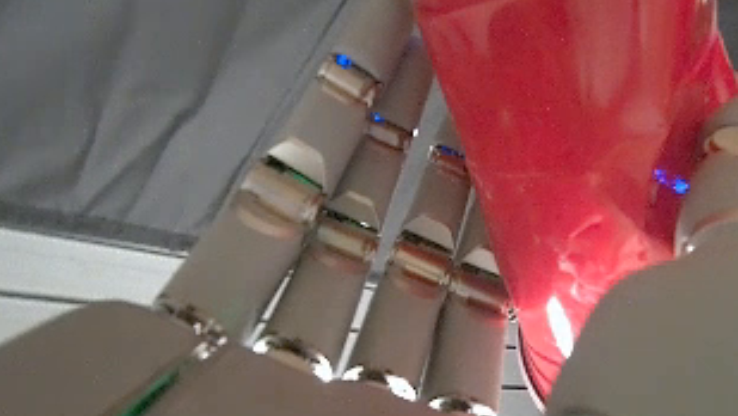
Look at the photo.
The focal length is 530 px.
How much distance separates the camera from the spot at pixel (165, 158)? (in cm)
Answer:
about 66.8cm
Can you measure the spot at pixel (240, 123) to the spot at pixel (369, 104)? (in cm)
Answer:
about 55.9cm
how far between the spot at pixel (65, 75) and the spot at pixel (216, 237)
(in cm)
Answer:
about 55.1cm
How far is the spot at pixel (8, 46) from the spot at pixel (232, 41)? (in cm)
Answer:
about 19.1cm
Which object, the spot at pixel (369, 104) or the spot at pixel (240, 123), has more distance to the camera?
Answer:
the spot at pixel (240, 123)
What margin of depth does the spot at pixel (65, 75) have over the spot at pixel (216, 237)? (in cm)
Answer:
about 47.0cm
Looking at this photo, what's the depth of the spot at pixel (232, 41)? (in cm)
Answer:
about 58.4cm
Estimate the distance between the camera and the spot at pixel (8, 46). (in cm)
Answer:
about 53.9cm
